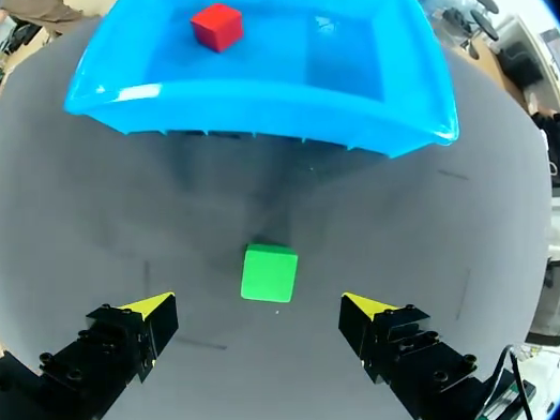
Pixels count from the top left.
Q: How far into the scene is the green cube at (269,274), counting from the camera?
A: Around 4.9 in.
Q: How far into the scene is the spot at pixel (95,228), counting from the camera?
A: Around 5.7 in.
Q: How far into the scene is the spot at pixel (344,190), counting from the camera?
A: Around 6.2 in.
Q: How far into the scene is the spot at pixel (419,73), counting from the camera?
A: Around 4.2 in.
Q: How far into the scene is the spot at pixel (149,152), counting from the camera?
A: Around 5.9 in.
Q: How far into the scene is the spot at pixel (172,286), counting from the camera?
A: Around 5.8 in.
